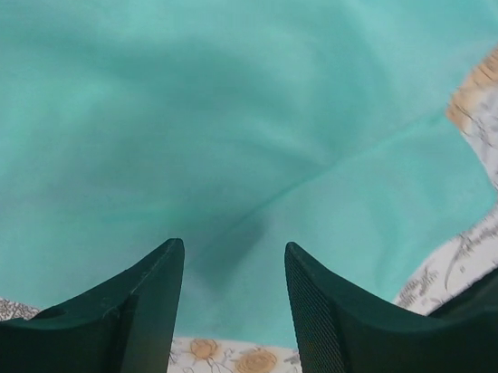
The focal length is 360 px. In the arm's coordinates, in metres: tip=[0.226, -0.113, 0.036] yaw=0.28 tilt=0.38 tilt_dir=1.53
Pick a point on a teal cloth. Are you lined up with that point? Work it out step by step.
Teal cloth: pixel (238, 120)
Where the gripper would land: (225, 216)
Error right in the picture: about 0.006 m
Error up in the picture: about 0.046 m
Picture right, in the arm's axes = (cos(yaw), sin(yaw)) = (cos(0.28), sin(0.28)) = (0.961, 0.276)
Picture up, in the arm's axes = (-sin(yaw), cos(yaw)) = (-0.276, 0.961)
Move = error right * picture right + error up * picture up = 0.006 * (0.961, 0.276) + 0.046 * (-0.276, 0.961) = (-0.007, 0.046) m
Target = tip + move = (0.226, -0.113) + (-0.007, 0.046) = (0.219, -0.067) m
Distance to move = sqrt((-0.007)^2 + 0.046^2) = 0.047 m
Lined up (within 0.02 m)? 0.047 >= 0.02, so no
